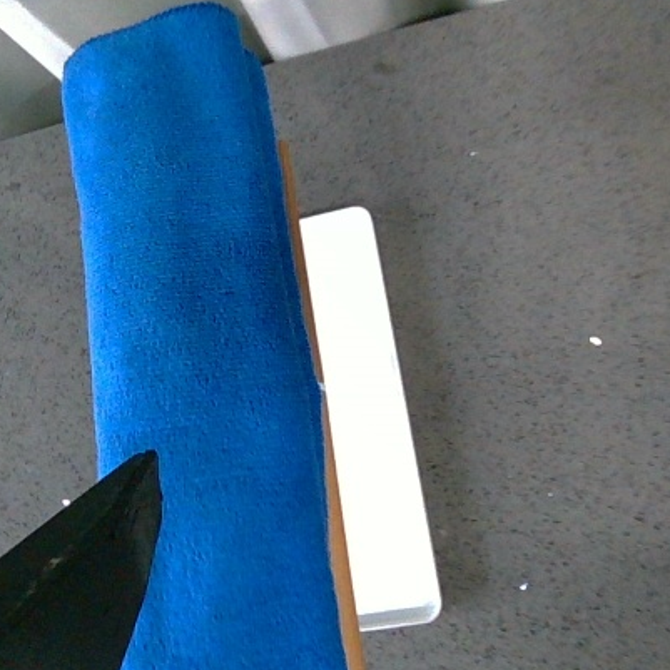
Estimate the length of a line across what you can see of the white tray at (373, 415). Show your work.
True size ~ 24.8 cm
Edges: (338, 209), (402, 627)
Apparent size = sqrt((402 - 338)**2 + (627 - 209)**2) = 423 px
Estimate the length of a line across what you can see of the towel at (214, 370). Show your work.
True size ~ 8.5 cm
Edges: (91, 378), (313, 364)
Apparent size = sqrt((313 - 91)**2 + (378 - 364)**2) = 222 px
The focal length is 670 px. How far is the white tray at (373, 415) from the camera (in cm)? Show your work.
Distance from the camera = focal length * true size / apparent size = 670 * 24.8 / 423 = 39.3 cm
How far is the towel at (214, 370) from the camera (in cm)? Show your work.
Distance from the camera = focal length * true size / apparent size = 670 * 8.5 / 222 = 25.7 cm
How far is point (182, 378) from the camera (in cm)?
24.3
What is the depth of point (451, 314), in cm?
40.0
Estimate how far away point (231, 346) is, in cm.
24.6
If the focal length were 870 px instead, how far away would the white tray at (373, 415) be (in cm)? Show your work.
Distance from the camera = focal length * true size / apparent size = 870 * 24.8 / 423 = 51.0 cm
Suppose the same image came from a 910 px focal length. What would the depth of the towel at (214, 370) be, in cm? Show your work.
Distance from the camera = focal length * true size / apparent size = 910 * 8.5 / 222 = 34.8 cm
